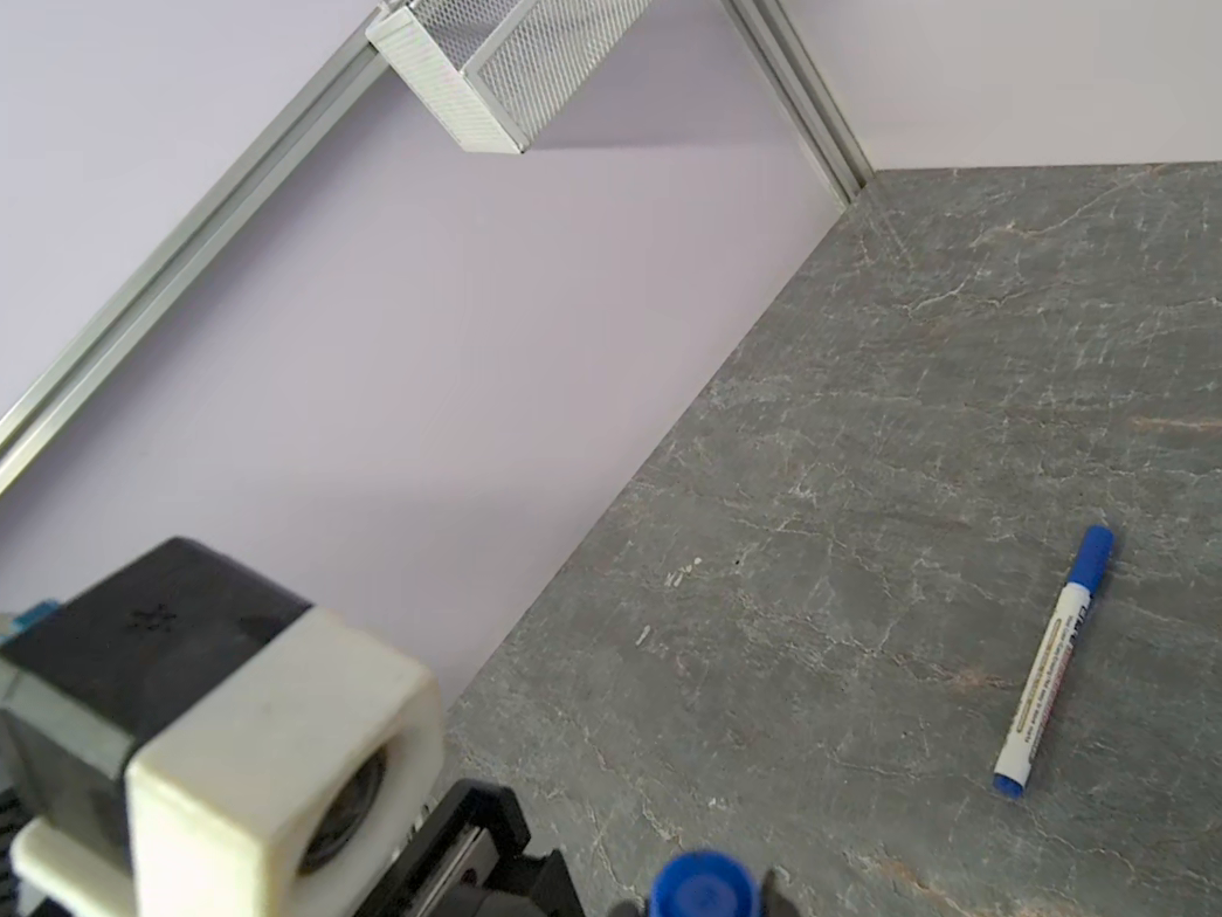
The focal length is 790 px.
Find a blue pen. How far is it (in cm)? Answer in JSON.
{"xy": [1075, 599], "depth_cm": 39.7}
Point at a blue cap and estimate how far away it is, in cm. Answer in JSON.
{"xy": [701, 896], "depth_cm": 8.7}
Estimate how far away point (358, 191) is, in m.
0.62
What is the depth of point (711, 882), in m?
0.09
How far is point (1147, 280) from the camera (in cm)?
49.6
